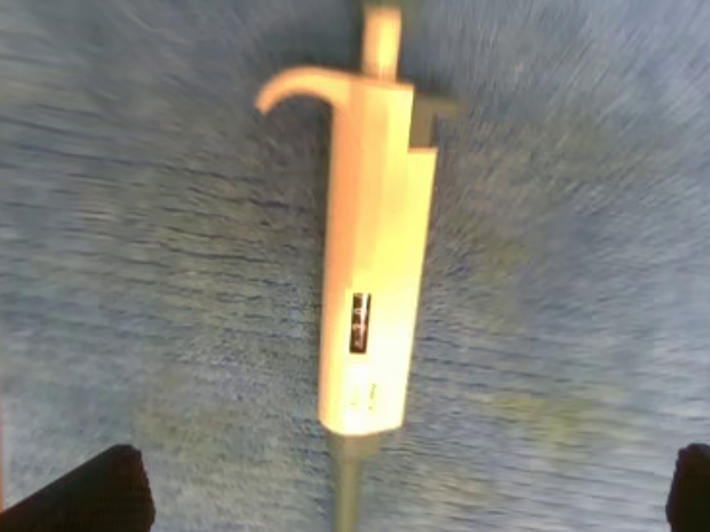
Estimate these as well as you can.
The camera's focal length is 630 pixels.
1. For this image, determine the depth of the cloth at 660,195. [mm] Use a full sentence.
From where the picture was taken, the cloth at 660,195 is about 210 millimetres away.
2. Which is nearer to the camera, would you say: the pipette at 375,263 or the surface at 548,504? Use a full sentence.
Comparing the pipette at 375,263 with the surface at 548,504, the nearer to the camera is the pipette at 375,263.
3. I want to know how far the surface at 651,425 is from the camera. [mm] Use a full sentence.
Along the camera's viewing axis, the surface at 651,425 is 240 millimetres out.
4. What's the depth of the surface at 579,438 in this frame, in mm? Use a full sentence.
The surface at 579,438 has a depth from the camera of 245 millimetres.
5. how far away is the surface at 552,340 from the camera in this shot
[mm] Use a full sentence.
Looking through the camera, the surface at 552,340 is about 232 millimetres away.
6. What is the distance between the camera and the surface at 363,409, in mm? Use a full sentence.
The z-distance from the camera to the surface at 363,409 is 226 millimetres.
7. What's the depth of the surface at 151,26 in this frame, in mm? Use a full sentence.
The camera depth at the surface at 151,26 is 210 millimetres.
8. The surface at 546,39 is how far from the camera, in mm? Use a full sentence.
Measured from the camera, the surface at 546,39 is 198 millimetres away.
